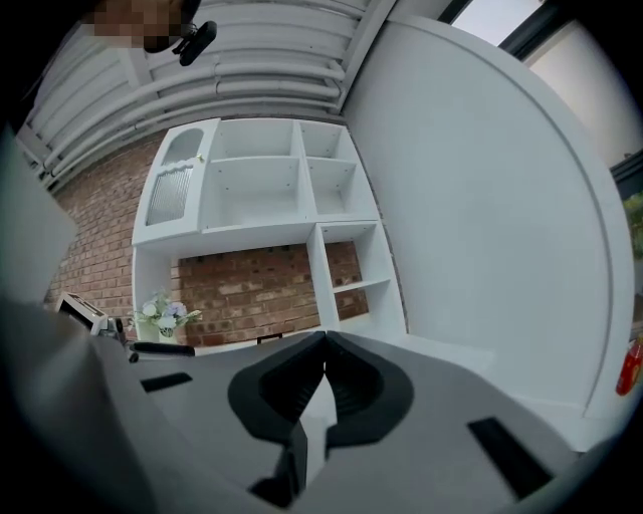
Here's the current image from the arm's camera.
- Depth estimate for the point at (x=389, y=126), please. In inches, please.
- 30.6 inches
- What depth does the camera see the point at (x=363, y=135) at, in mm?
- 1039 millimeters
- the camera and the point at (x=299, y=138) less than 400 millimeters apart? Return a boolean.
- False
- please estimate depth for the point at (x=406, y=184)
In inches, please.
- 30.2 inches
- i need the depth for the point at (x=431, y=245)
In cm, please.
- 67.6 centimeters
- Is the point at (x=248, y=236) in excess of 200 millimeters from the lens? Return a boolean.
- True
